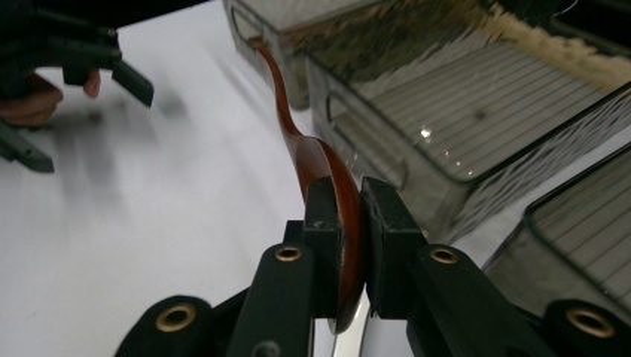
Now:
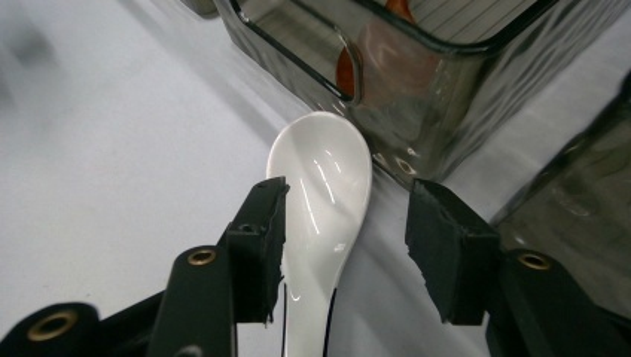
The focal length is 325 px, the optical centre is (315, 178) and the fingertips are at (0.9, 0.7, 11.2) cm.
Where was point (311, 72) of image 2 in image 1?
[375, 167]
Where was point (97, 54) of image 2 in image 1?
[218, 119]
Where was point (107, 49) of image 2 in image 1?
[225, 118]
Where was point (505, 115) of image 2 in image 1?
[489, 213]
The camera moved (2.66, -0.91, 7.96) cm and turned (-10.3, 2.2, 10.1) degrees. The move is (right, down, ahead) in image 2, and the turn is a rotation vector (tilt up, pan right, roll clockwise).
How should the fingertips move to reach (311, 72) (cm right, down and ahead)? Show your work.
Match in image 1: (375, 167)
Lens distortion: small
Without the rotation = (375, 167) rotated by (10.3, -2.2, -10.1) degrees = (355, 98)
Parallax in x = 355 - 311 = 44 px
Pixels from centre = 355 - 315 = 40 px
Depth = (focal length · move right - pixels from centre · move ahead) / parallax = (325 · 2.66 - 40 · 7.96) / 44 = (864.5 - 318.4) / 44 = 546.1 / 44 = 12.4 cm
Right of the camera = (x - centre x) · depth / focal length = (311 - 315) · 12.4 / 325 = -0.2 cm
Down from the camera = (y - centre y) · depth / focal length = (72 - 178) · 12.4 / 325 = -4.0 cm
From the fingertips = (right, down, depth) - fingertips = (-0.2, -4.0, 12.4) - (0.9, 0.7, 11.2) = (-1.1, -4.7, 1.2) cm
Between the fingers? no
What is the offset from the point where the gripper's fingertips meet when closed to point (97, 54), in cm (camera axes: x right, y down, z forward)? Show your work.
Match in image 1: (218, 119)
Lens distortion: small
Without the rotation = (218, 119) rotated by (10.3, -2.2, -10.1) degrees = (185, 76)
Parallax in x = 185 - 97 = 88 px
Pixels from centre = 185 - 315 = -130 px
Depth = (focal length · move right - pixels from centre · move ahead) / parallax = (325 · 2.66 - (-130) · 7.96) / 88 = (864.5 - (-1034.8)) / 88 = 1899.3 / 88 = 21.6 cm
Right of the camera ≈ -14.7 cm
Down from the camera ≈ -8.3 cm
From the fingertips = (right, down, depth) - fingertips = (-14.7, -8.3, 21.6) - (0.9, 0.7, 11.2) = (-15.6, -9.0, 10.4) cm
Between the fingers? no
